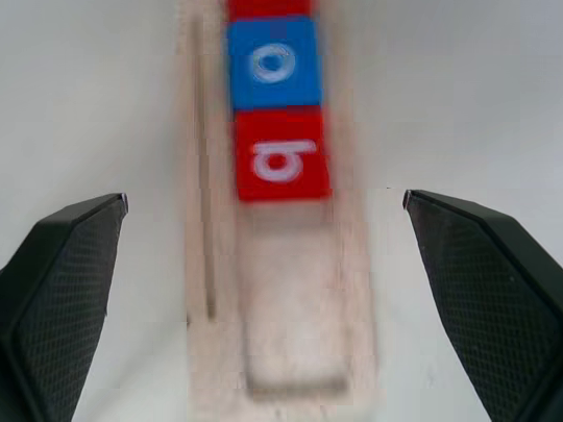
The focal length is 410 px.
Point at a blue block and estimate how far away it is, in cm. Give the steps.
Location: (275, 70)
Opposite edges: (229, 66), (319, 60)
Size in pixels = sqrt((319 - 229)^2 + (66 - 60)^2) = 90 px
True size ≈ 2.9 cm
Depth = focal length * true size / size in pixels = 410 * 2.9 / 90 = 13.2 cm
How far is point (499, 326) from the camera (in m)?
0.07
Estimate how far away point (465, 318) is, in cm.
7.8
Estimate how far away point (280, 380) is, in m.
0.14
